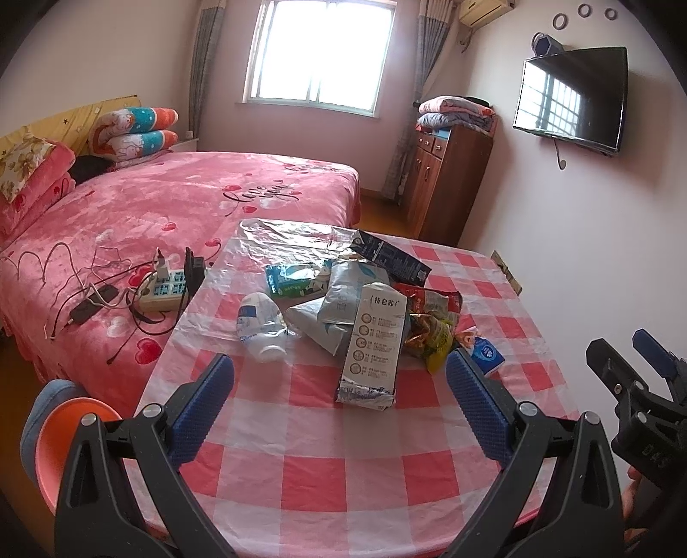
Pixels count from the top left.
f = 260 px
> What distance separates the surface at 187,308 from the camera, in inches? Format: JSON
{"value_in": 13}
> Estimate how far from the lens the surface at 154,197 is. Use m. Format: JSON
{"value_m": 0.85}
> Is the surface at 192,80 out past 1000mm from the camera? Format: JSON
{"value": true}
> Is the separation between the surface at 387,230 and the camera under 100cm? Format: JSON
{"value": false}
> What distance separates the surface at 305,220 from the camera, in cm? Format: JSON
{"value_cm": 79}
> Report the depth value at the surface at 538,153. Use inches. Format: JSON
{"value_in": 34}
